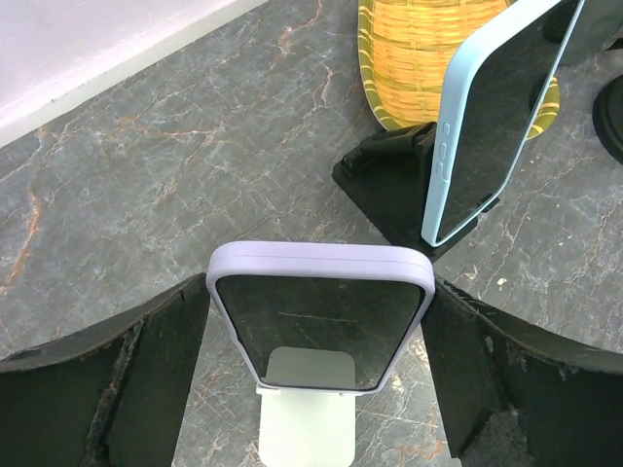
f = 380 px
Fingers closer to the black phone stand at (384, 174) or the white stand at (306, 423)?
white stand
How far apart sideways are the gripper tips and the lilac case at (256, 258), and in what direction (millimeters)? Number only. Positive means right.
-17
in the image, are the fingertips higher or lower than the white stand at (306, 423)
higher
